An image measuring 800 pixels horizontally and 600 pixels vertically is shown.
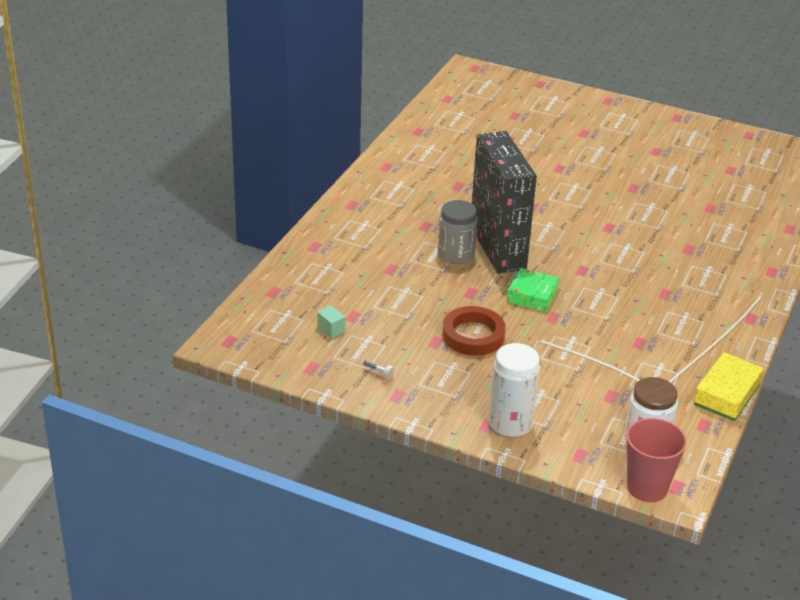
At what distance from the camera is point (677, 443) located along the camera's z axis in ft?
7.301

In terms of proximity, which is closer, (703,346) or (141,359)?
(703,346)

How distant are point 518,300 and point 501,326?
10.3 cm

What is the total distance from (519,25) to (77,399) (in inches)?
95.75

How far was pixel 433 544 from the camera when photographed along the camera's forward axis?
195.7 cm

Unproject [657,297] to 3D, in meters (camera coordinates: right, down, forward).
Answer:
(0.471, -0.005, 2.661)

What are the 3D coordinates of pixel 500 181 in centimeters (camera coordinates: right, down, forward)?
(18.0, -21.2, 260.6)

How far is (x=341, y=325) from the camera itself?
8.319ft

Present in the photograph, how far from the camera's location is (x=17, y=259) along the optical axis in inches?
119.80

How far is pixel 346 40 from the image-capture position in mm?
4002

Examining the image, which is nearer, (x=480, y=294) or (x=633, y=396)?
(x=633, y=396)

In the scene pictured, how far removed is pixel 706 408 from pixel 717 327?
232mm

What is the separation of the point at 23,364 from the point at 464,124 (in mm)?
1103

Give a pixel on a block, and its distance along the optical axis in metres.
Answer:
(331,321), 2.519 metres

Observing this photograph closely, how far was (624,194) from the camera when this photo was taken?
9.628 feet

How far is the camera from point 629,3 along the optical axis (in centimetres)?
543.8

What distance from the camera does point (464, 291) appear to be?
2656 millimetres

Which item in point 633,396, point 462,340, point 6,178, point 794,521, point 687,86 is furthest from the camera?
point 687,86
